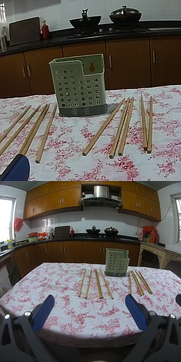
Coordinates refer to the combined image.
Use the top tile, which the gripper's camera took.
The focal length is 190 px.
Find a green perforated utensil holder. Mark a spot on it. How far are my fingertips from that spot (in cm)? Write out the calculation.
Where the fingertips would meet: at (110, 152), depth ≈ 12.9 cm
Green perforated utensil holder: at (78, 85), depth ≈ 46.0 cm
Ahead = object depth - fingertip depth = 46.0 - 12.9 = 33.1 cm
Right of the fingertips ≈ -7.4 cm
Down from the fingertips ≈ -7.4 cm
Total distance = sqrt(ahead^2 + right^2 + down^2) = sqrt(33.1^2 + (-7.4)^2 + (-7.4)^2) = 34.7 cm
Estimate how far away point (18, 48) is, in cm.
162.9
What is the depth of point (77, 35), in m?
1.810
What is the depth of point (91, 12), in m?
2.003
